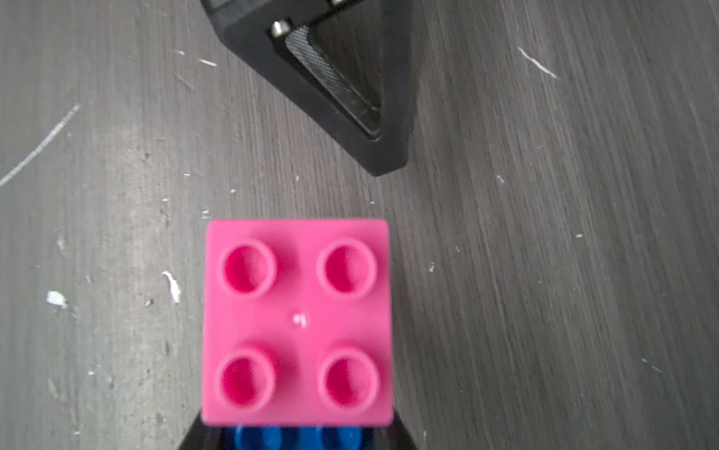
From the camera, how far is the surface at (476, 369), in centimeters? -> Around 19.3 cm.
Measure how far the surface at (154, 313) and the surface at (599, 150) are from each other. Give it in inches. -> Around 9.0 in.
